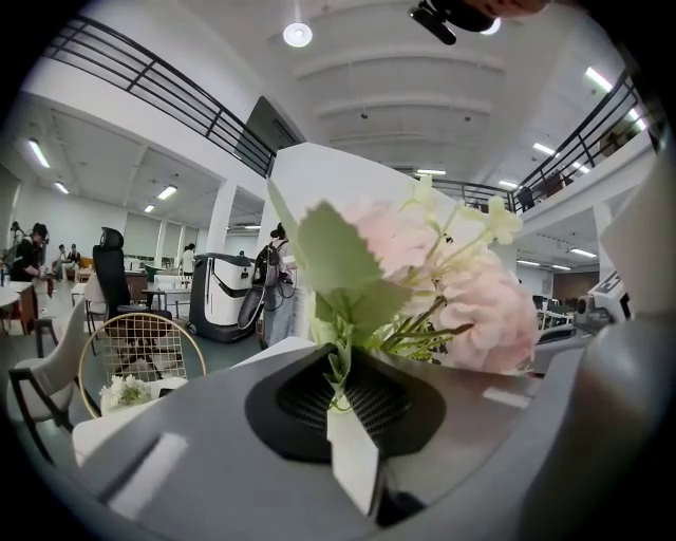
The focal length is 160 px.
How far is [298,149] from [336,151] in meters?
0.98

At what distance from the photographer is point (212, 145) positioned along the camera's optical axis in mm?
1802

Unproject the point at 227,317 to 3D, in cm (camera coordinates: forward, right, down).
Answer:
(165.4, -131.2, 59.6)

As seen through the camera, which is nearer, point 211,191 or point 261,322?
point 261,322

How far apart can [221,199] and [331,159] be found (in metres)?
2.15

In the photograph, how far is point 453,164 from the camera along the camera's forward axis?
529.8 centimetres

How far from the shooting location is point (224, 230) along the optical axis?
2384mm

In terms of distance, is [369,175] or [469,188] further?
[469,188]

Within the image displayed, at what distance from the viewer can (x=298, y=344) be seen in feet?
1.87

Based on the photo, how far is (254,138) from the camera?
277.8 centimetres

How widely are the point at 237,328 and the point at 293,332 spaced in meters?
0.73

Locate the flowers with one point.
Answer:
(465, 284)

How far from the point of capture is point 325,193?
107.07 inches

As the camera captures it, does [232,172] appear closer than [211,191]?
Yes

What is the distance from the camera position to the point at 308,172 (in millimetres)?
2879

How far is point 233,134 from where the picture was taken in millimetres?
2276

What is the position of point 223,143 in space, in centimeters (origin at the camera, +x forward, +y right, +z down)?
(213.4, -211.3, -232.7)

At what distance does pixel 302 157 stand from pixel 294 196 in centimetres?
93.2
